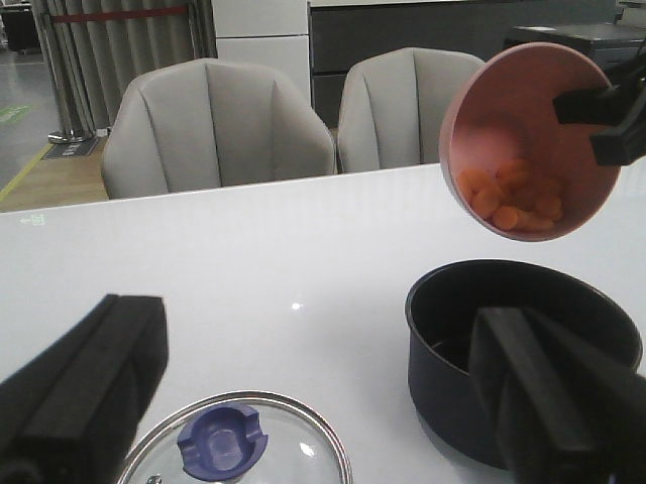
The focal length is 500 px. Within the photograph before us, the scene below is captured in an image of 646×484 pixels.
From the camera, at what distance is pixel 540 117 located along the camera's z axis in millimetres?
385

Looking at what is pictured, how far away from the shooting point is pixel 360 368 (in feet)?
1.540

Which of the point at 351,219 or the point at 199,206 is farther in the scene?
the point at 199,206

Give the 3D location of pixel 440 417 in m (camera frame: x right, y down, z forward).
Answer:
(0.089, 0.150, 0.382)

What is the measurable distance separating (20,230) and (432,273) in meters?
0.622

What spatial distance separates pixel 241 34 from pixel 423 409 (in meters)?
2.839

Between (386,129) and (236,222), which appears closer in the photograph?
(236,222)

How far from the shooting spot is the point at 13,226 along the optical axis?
755 mm

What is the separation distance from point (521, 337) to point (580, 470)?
2.7 centimetres

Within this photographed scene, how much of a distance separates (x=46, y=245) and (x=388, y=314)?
19.31 inches

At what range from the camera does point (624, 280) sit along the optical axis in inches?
23.41

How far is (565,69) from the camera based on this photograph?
1.150 feet

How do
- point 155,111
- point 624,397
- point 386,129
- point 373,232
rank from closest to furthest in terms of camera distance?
point 624,397, point 373,232, point 155,111, point 386,129

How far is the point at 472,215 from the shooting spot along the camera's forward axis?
34.8cm

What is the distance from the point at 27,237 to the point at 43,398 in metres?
0.760

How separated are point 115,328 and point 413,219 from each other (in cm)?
68.1

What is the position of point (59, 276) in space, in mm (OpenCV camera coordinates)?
(-332, 70, 631)

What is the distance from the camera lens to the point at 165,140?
1.063m

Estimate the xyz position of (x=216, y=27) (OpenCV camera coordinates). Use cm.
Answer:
(-61.2, -110.8, 286.2)

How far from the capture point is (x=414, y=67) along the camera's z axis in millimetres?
1220

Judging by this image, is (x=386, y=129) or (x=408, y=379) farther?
(x=386, y=129)

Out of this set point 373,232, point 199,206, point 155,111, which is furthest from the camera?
point 155,111

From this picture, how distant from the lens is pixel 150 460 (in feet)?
1.278
